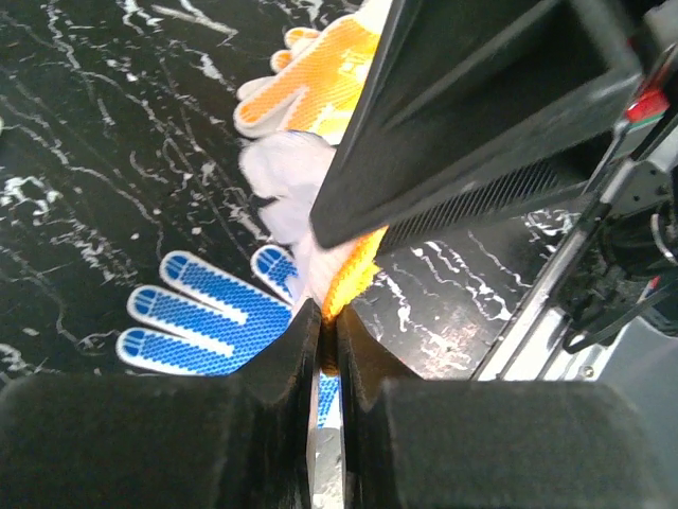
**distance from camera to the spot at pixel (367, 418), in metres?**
0.044

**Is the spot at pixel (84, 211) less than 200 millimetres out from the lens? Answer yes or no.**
no

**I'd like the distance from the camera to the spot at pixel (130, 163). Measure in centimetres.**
34.9

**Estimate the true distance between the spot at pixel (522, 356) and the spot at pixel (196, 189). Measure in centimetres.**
32.2

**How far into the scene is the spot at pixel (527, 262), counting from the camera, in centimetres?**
39.0

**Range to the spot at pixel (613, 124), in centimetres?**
9.1

